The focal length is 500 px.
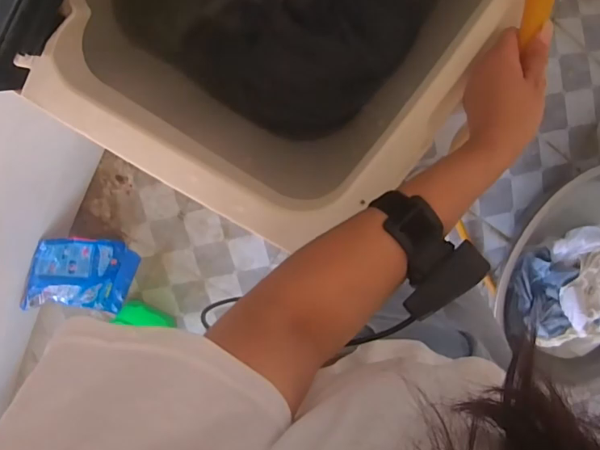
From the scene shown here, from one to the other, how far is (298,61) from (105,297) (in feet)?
3.471

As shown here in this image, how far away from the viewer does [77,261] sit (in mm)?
1273

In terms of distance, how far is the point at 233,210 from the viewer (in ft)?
1.463

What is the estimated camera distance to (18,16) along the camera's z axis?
0.353 m

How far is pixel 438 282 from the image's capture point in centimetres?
36.1

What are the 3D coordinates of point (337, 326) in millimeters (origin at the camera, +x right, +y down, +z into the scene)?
(26, 70, 339)

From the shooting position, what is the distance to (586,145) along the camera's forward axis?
129.9cm

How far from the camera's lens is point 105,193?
1351 millimetres

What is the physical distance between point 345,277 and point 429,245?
68 millimetres

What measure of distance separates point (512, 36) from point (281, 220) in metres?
0.266

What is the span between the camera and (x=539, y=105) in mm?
366

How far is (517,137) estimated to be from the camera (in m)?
0.362

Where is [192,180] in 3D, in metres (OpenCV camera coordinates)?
(-0.094, -0.039, 0.431)

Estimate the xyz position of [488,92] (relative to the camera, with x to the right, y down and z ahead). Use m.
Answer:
(0.155, -0.107, 0.376)

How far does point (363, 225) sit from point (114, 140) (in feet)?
0.752

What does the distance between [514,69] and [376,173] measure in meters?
0.154

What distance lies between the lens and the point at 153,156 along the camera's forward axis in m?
0.422
